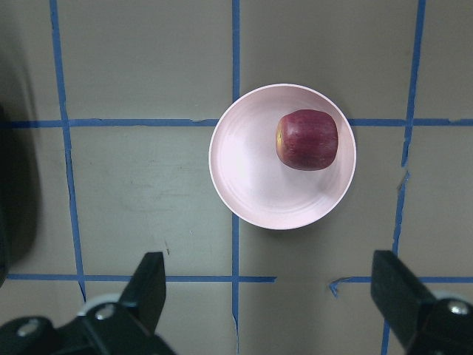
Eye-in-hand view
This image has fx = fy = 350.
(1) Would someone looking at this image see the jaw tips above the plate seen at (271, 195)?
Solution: No.
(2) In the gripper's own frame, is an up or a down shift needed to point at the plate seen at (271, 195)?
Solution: It's down in the gripper's frame.
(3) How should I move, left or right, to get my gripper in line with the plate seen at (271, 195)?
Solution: Hmm, right.
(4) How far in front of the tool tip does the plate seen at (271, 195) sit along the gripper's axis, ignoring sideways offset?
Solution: Close to 32.8 cm.
